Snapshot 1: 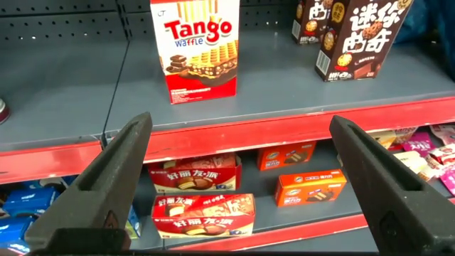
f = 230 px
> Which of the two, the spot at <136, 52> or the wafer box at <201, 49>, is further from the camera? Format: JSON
{"value": "spot at <136, 52>"}
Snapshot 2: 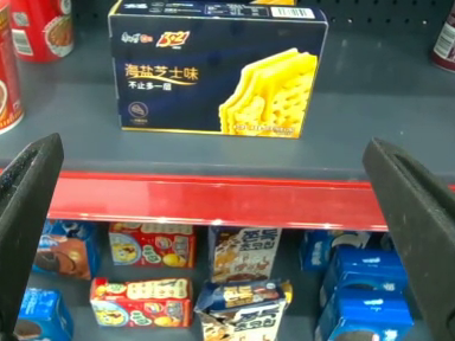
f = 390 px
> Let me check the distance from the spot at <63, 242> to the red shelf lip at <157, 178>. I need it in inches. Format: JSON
{"value_in": 14.9}
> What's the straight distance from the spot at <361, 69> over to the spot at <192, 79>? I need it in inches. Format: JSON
{"value_in": 8.7}
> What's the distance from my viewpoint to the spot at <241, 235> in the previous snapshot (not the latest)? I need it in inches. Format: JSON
{"value_in": 21.9}
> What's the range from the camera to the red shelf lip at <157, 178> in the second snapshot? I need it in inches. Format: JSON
{"value_in": 10.8}
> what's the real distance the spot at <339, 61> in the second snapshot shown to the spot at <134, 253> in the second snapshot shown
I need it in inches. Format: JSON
{"value_in": 16.6}
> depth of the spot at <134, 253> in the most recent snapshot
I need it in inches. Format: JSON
{"value_in": 24.7}
